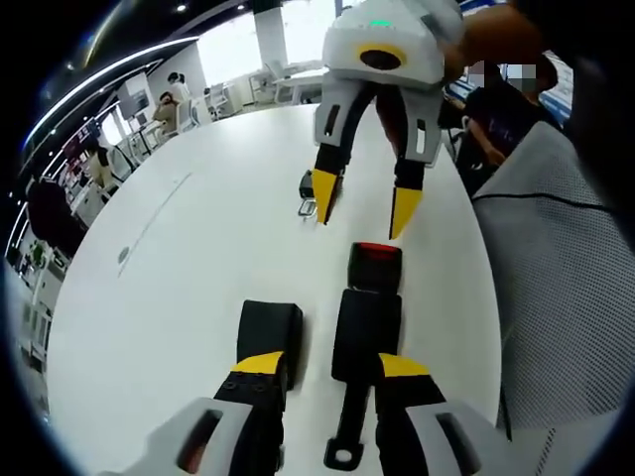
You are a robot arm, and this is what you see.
<question>I need to know if the point at (350,263) is closer than 10 centimetres to the camera.
A. Yes
B. No</question>
<answer>B</answer>
<question>depth from camera for the point at (363,192)
A. 117.7 centimetres
B. 58.2 centimetres
C. 28.8 centimetres</question>
<answer>C</answer>
<question>From where this photo was taken, how far away is the point at (191,134)?
A. 31.7 centimetres
B. 60.1 centimetres</question>
<answer>B</answer>
<question>Checking: how far is the point at (272,339) from my camera right now?
A. 15.4 centimetres
B. 24.5 centimetres
C. 9.7 centimetres
D. 38.7 centimetres</question>
<answer>A</answer>
<question>Guess how far the point at (215,386) is from the lens.
A. 15.5 centimetres
B. 10.8 centimetres</question>
<answer>A</answer>
<question>Depth of the point at (175,353) from the viewer?
A. 17.1 centimetres
B. 11.0 centimetres
C. 26.8 centimetres</question>
<answer>A</answer>
